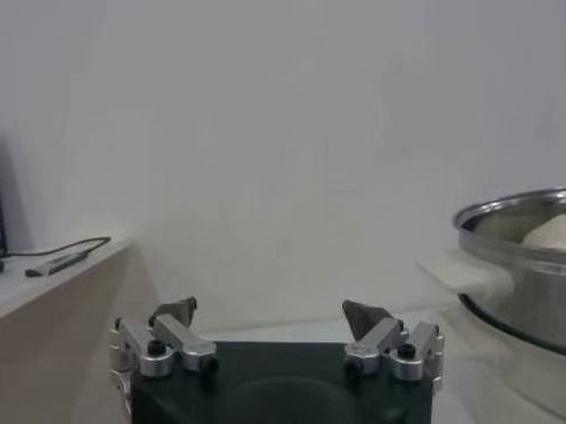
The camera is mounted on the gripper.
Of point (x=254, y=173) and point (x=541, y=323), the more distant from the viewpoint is point (x=254, y=173).
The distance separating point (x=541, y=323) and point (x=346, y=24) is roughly 21.5 inches.
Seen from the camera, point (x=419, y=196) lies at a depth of 26.6 inches.
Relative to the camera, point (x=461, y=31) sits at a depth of 25.3 inches.
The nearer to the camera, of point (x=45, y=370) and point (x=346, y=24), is point (x=346, y=24).
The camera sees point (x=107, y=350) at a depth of 29.5 inches.
